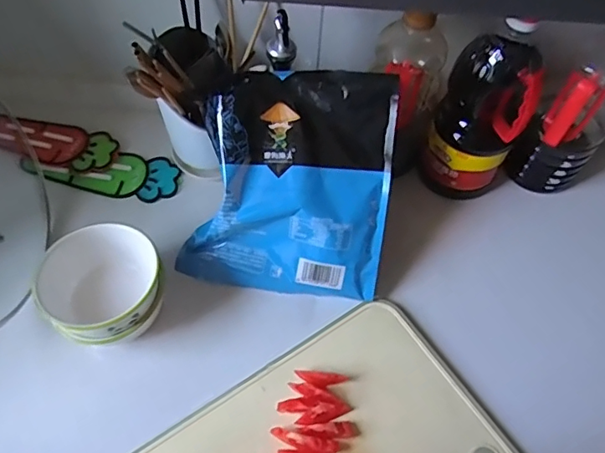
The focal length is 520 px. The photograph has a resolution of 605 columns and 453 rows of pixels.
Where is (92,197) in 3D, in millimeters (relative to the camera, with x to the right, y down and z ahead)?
(-289, -40, 706)

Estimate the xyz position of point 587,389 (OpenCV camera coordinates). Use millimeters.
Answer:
(449, 257, 832)

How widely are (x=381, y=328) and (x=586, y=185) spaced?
0.481 metres

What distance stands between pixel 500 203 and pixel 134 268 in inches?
26.88

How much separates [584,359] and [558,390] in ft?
0.219

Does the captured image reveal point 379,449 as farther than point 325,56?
No

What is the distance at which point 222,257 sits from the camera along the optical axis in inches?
25.31

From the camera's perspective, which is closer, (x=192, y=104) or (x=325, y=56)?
(x=192, y=104)

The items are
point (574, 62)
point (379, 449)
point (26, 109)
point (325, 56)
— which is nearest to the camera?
point (379, 449)

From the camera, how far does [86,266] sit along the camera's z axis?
0.598m

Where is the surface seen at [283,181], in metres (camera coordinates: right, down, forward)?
(-0.022, -0.050, 0.581)

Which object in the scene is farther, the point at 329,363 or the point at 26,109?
the point at 26,109

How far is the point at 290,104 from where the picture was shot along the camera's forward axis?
59.1 cm

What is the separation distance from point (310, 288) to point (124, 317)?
8.59 inches

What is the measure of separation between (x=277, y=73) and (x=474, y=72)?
0.744 ft

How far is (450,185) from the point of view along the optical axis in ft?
2.326

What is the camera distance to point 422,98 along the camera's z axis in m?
0.664

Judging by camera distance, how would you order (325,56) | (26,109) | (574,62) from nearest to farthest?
(574,62) < (325,56) < (26,109)

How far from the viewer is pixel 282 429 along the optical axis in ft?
1.813

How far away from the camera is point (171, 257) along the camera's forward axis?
674 mm

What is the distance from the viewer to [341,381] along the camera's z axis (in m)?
0.581

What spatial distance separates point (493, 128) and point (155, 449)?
0.540 m

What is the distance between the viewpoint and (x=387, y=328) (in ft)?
2.031
